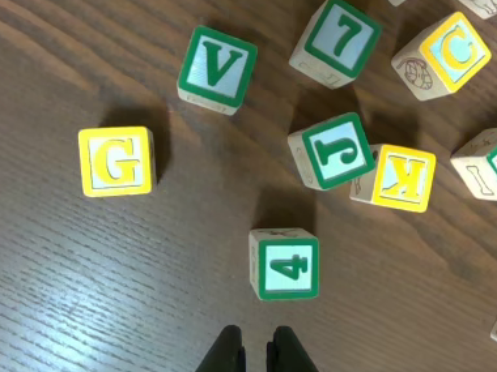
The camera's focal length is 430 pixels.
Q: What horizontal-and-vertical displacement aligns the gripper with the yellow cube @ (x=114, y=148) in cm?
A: To center the yellow cube @ (x=114, y=148) on the tool axis, the gripper moves 6.1 cm left and 1.0 cm up.
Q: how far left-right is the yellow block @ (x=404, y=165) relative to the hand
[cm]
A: The left-right offset of the yellow block @ (x=404, y=165) with respect to the end effector is 7.6 cm right.
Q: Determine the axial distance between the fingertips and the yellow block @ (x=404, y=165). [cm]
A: The axial distance from the jaws to the yellow block @ (x=404, y=165) is 12.6 cm.
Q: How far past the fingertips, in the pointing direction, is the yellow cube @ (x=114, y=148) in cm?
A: The approach-axis offset between the TCP and the yellow cube @ (x=114, y=148) is 10.9 cm.
